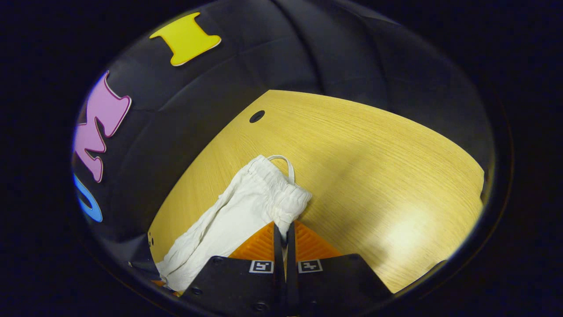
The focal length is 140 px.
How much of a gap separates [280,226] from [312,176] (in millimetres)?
91

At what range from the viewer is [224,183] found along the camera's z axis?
0.264 metres

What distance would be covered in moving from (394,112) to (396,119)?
30.7 centimetres

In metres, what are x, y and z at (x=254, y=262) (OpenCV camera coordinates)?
(-0.016, 0.066, 0.061)

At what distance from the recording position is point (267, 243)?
0.091 metres

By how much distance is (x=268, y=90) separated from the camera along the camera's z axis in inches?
19.97

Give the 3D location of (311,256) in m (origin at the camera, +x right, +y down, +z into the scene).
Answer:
(0.019, 0.070, 0.072)

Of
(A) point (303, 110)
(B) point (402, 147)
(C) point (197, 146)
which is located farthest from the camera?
(C) point (197, 146)

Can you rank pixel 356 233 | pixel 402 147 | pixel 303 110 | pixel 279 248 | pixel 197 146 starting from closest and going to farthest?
pixel 279 248
pixel 356 233
pixel 402 147
pixel 303 110
pixel 197 146

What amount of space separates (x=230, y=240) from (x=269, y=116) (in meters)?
0.326

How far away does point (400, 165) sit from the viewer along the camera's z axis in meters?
0.133

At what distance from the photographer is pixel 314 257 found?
0.071 metres

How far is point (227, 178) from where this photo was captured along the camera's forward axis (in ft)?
0.890

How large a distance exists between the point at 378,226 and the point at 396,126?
6.72 inches

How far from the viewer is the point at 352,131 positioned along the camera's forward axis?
0.664 ft

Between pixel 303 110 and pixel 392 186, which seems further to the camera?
pixel 303 110

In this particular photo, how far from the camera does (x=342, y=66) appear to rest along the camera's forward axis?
347 mm

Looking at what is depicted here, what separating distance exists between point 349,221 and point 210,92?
49.9 centimetres

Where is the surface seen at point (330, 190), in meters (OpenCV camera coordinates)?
(0.058, 0.040, 0.163)

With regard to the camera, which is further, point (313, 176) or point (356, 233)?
point (313, 176)

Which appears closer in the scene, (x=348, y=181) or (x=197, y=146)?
(x=348, y=181)

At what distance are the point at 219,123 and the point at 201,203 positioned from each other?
0.322 m

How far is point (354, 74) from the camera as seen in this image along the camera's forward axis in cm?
34.6
